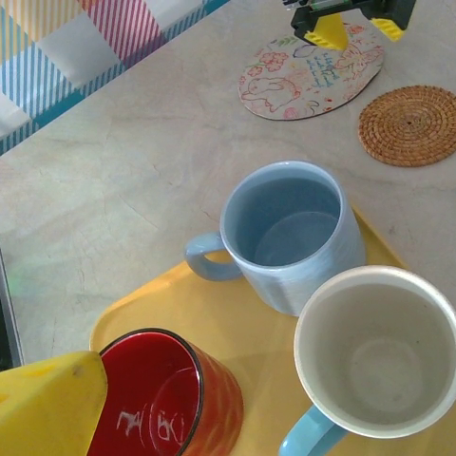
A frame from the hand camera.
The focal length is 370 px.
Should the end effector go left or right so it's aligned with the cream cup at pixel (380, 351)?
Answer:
I'm going with right.
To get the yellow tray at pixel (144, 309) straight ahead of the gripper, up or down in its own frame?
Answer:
You'd move down.
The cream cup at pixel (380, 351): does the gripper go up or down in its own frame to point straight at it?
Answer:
It's down in the gripper's frame.
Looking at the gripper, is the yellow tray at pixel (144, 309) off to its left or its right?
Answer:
The yellow tray at pixel (144, 309)? left.
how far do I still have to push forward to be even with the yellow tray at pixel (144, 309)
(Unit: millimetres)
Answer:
It's 211 mm.
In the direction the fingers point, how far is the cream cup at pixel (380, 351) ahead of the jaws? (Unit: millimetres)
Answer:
135 mm from the fingertips.
